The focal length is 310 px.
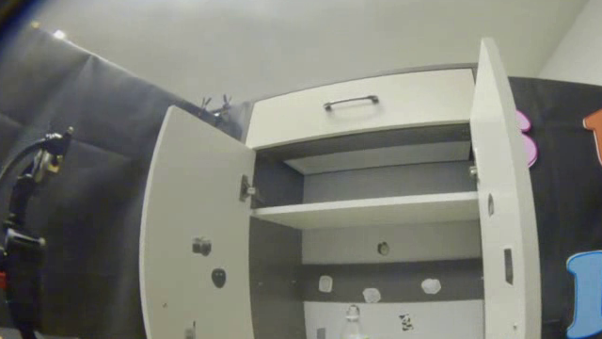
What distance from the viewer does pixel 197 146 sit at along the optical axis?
51.4 centimetres

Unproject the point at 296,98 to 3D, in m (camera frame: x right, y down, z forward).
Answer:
(-0.019, -0.185, 0.687)

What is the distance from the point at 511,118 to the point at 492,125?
2.44 inches

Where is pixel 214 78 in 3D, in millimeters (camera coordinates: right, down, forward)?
(-796, -891, 2452)

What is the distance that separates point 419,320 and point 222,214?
0.549 meters

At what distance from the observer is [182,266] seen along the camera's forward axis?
16.97 inches

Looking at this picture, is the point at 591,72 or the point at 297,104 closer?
the point at 297,104

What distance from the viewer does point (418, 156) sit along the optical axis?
0.695 meters

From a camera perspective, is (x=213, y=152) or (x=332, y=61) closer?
(x=213, y=152)

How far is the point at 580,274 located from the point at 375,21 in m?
1.940

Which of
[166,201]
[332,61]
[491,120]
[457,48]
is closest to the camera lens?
[491,120]

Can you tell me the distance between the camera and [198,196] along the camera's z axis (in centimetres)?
50.3

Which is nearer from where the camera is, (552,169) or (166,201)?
(166,201)

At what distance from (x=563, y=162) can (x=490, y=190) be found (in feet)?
1.999

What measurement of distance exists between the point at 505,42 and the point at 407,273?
1.992 m

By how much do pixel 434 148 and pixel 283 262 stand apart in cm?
47.9

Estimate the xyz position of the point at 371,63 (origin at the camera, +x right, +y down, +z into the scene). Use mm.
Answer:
(463, -936, 2163)

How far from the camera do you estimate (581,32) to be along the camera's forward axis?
1.086 meters

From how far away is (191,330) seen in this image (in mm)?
401

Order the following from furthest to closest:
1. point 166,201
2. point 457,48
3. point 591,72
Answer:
1. point 457,48
2. point 591,72
3. point 166,201

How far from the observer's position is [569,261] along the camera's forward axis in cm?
53.9

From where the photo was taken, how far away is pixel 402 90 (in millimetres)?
574

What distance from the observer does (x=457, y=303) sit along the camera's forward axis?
0.583m
